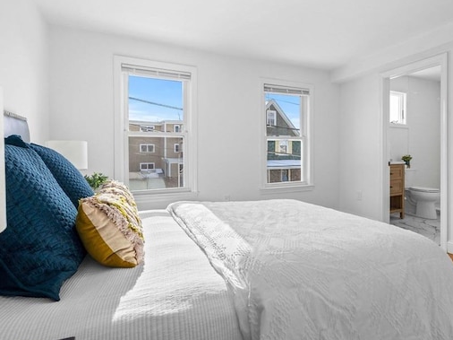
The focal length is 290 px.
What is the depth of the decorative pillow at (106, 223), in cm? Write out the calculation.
Edges: (111, 180), (111, 267)
Actual size ≈ 36.9 cm
Size in pixels = 267 − 180 = 87 px
Depth = focal length × actual size ÷ size in pixels = 290 × 36.9 ÷ 87 = 123.0 cm
